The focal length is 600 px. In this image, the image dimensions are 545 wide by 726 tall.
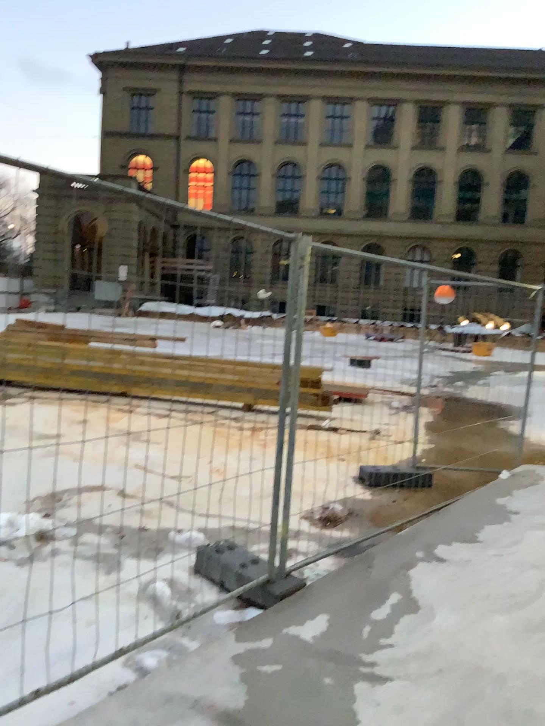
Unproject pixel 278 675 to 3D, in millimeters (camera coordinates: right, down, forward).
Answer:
(28, 1320, 2486)

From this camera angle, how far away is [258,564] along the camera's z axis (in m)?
3.20

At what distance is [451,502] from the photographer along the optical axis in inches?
182

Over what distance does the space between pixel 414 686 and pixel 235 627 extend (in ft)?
2.81

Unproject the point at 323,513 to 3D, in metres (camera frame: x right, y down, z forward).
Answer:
(0.31, 0.95, 3.60)

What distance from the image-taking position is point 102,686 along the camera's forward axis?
2.42 meters

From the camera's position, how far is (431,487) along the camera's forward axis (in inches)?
182

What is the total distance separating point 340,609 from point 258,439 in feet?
3.09

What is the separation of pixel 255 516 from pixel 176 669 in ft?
2.65

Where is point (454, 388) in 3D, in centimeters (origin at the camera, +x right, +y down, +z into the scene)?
(141, 26, 464)

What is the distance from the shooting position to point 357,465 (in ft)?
12.5

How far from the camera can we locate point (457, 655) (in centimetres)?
266

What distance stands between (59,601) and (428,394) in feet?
9.04

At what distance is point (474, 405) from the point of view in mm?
4895

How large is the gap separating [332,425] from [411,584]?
968 mm

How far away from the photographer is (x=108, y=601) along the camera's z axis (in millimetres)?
3049

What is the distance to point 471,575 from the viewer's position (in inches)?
134
